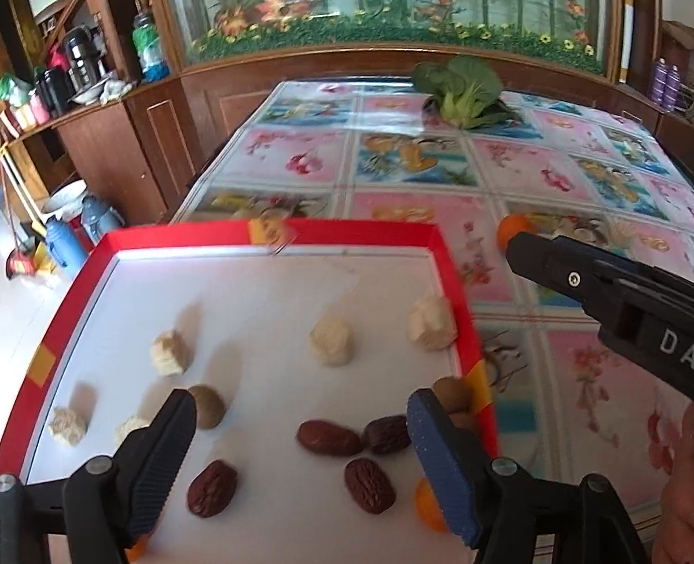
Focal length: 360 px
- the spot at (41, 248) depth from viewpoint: 57.5 inches
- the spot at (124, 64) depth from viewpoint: 40.2 inches
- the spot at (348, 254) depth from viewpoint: 10.0 inches
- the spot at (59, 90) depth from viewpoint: 37.8 inches
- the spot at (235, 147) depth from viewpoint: 15.5 inches
